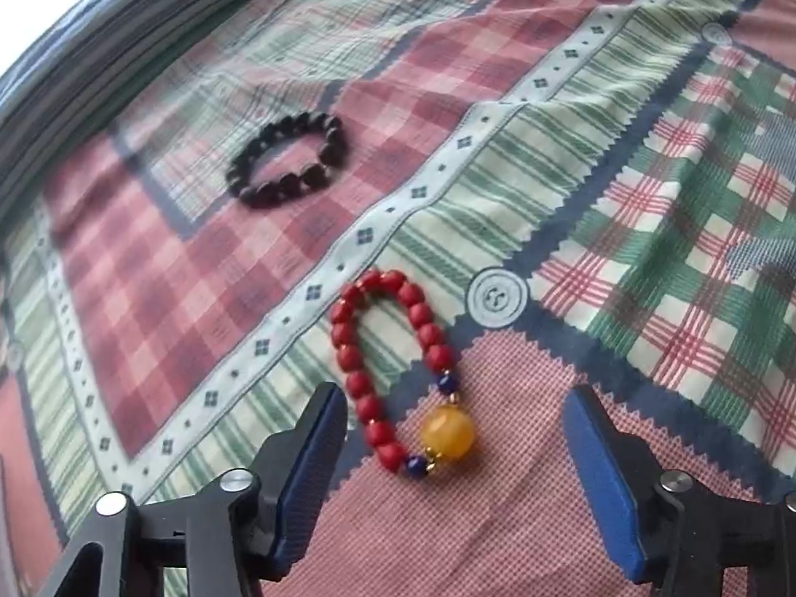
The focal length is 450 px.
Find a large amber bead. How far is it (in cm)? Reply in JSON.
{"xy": [448, 431], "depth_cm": 13.6}
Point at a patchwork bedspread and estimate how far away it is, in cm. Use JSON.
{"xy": [650, 164], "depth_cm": 19.1}
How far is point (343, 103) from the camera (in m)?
0.252
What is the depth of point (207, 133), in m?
0.285
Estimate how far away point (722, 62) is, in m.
0.222
